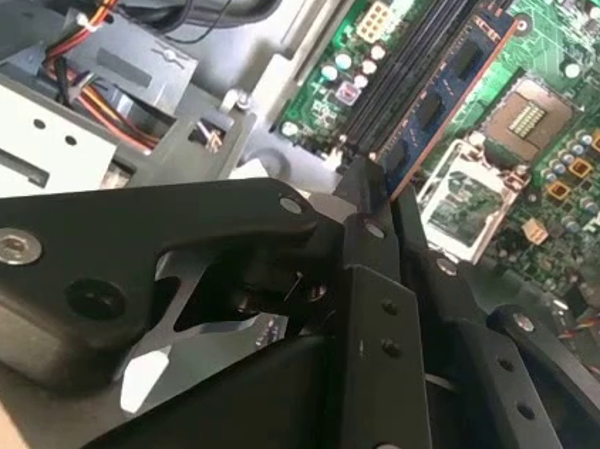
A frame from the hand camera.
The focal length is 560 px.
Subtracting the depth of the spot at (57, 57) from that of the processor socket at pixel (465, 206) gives 3 inches.
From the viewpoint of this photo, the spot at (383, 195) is 6 inches away.
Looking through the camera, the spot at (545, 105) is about 12 inches away.
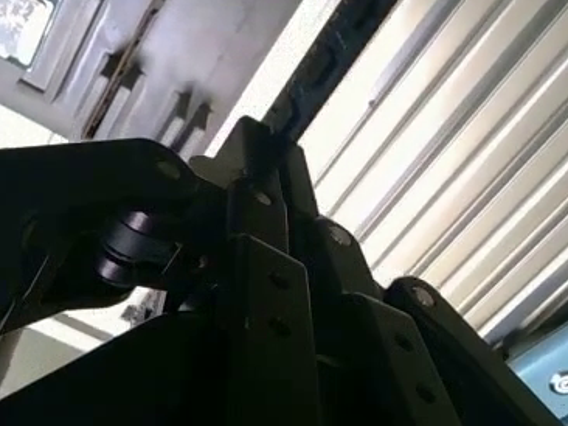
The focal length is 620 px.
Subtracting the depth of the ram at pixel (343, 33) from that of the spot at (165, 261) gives -1 inch.
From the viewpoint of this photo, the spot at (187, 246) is 4 inches away.
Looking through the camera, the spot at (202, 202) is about 4 inches away.
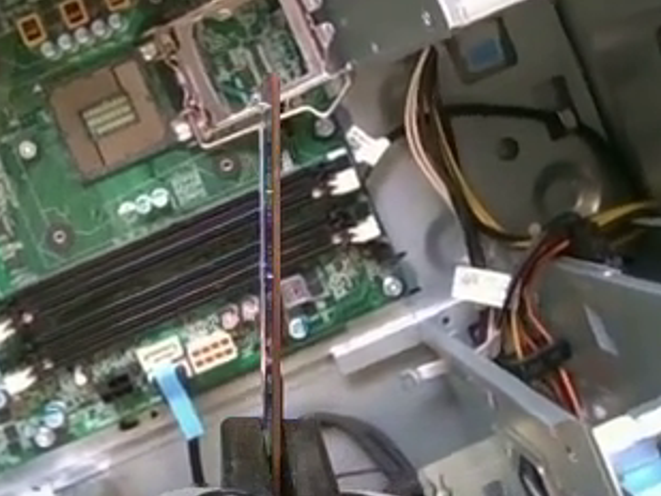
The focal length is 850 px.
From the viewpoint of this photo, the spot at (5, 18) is 13 inches away.
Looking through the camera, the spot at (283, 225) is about 14 inches away.
